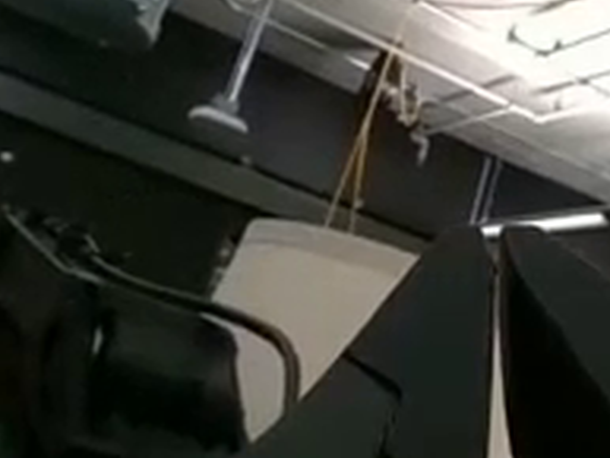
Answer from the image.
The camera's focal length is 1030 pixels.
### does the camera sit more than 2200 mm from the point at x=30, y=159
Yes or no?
Yes.

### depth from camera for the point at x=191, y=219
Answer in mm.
Approximately 4769 mm.

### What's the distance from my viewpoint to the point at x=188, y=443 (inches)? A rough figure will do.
Approximately 16 in.

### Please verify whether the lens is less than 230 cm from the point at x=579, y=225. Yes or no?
No.

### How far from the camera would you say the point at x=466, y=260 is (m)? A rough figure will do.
Approximately 0.09 m.

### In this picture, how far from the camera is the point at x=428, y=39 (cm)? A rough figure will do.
Approximately 426 cm.

